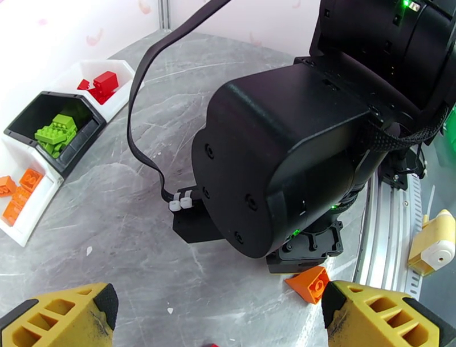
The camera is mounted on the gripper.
Input: Suppose the robot picks up the orange lego located at (309, 283), then the orange brick located at (32, 177). Which way does its hand move between the picks, right or left?
Output: left
Input: Two claims: the orange lego located at (309, 283) is to the left of the orange brick located at (32, 177), or the orange lego located at (309, 283) is to the right of the orange brick located at (32, 177), from the camera's view. Which direction appears in the false claim: right or left?
Output: left
